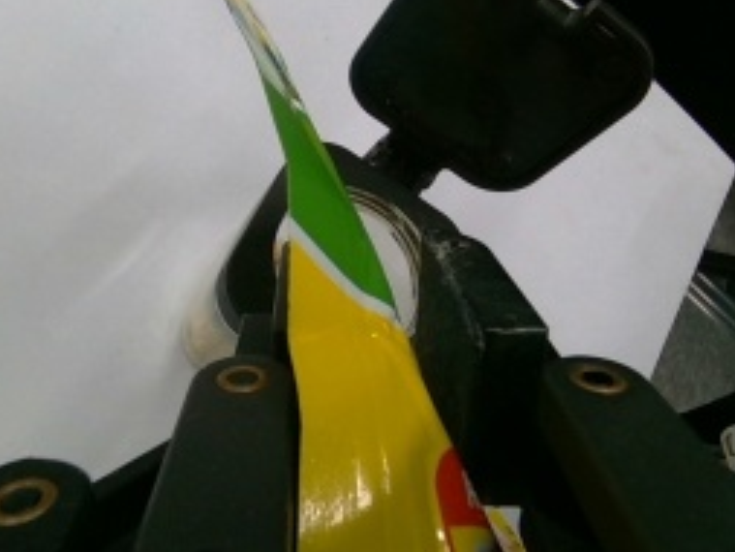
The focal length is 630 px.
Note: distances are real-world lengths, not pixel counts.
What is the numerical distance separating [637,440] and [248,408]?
0.04m

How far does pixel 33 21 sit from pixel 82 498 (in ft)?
0.90

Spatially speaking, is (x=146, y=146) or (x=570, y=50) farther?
(x=146, y=146)

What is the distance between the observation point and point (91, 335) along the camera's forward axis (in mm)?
240

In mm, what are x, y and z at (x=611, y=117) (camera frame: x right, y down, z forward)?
(70, -46, 188)

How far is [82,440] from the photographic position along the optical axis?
228mm

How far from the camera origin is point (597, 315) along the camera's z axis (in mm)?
359

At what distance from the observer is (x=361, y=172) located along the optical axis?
0.22m

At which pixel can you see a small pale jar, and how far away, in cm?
[399, 236], 22.0 cm

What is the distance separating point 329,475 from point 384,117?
16.4cm

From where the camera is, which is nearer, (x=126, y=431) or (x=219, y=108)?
(x=126, y=431)

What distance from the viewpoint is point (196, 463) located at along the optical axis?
0.204ft

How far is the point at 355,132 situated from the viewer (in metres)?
0.33

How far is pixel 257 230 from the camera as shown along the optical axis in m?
0.20

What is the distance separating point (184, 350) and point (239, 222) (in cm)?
6.4

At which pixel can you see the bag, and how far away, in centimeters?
[355,477], 7.0 centimeters

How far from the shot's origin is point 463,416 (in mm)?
84

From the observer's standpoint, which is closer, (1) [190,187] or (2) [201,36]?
(1) [190,187]

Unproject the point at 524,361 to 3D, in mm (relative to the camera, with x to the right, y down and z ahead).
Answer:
(20, 11, 82)
